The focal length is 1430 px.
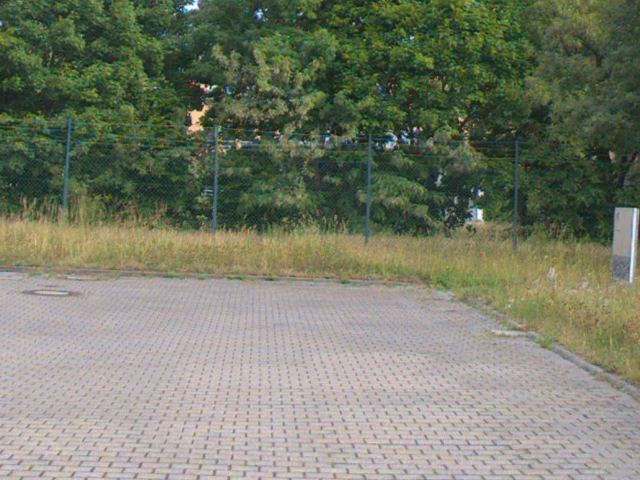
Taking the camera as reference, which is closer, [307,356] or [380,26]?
[307,356]

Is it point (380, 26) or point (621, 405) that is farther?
point (380, 26)

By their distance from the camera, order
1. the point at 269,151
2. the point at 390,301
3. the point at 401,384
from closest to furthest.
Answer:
1. the point at 401,384
2. the point at 390,301
3. the point at 269,151

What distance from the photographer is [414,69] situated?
130 ft

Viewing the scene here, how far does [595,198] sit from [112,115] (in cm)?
1385

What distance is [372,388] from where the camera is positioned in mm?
11220

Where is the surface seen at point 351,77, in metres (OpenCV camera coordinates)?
(0.89, -4.36, 39.84)

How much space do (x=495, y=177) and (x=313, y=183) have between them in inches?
210

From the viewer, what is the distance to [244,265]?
2316 centimetres

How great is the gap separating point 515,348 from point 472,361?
1.16 m

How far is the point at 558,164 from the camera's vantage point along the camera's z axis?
40.9m

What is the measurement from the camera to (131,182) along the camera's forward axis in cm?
4043

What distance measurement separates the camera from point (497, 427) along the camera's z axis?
943 centimetres

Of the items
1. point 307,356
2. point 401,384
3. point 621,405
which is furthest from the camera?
point 307,356

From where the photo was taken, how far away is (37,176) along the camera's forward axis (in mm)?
39304

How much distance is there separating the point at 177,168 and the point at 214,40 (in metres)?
3.71

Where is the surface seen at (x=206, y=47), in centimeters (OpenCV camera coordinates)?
(-332, -537, 4154)

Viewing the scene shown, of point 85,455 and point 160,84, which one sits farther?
point 160,84

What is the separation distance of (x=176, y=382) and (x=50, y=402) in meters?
1.42

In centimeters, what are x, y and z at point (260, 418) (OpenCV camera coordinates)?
(-40, 114, 962)

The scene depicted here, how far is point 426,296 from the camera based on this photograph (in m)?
20.5

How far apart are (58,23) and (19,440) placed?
32508mm

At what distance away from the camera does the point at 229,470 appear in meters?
7.80
